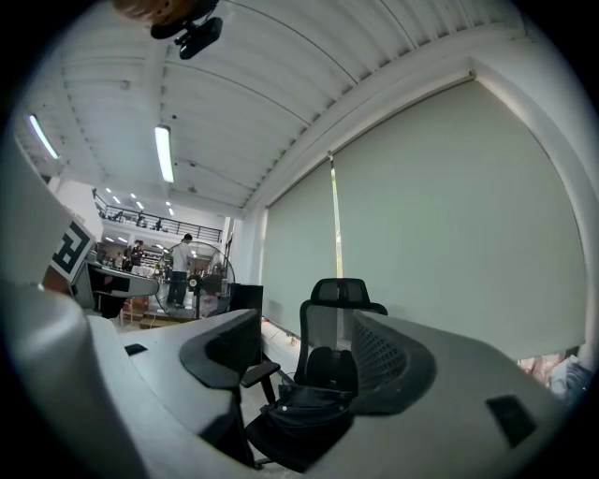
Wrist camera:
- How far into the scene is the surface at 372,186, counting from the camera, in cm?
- 111.4 centimetres
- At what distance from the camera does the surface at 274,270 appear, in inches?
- 88.7 inches
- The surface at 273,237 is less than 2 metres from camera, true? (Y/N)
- N
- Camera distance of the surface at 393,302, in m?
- 0.836 metres
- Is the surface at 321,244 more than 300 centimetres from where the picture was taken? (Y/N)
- N
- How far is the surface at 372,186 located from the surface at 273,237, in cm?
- 182.6 centimetres
